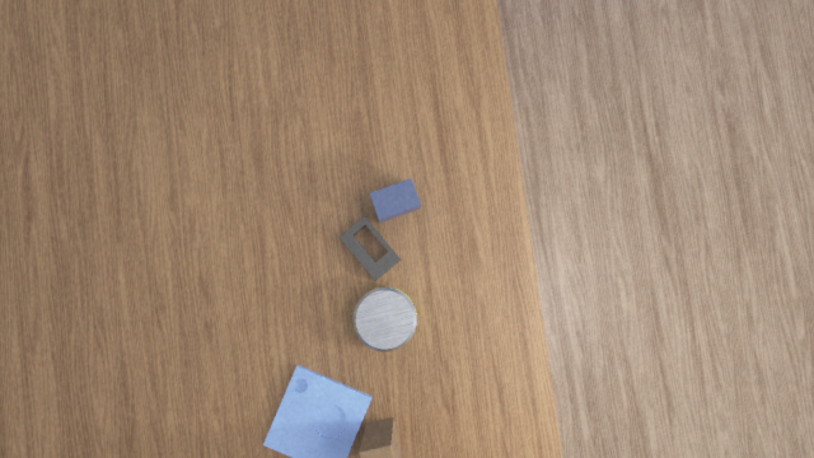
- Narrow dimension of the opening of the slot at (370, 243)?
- 22 millimeters
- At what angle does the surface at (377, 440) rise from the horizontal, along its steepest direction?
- 90 deg
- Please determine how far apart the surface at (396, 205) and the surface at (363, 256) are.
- 86 millimeters
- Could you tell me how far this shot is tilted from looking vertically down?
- 5 deg
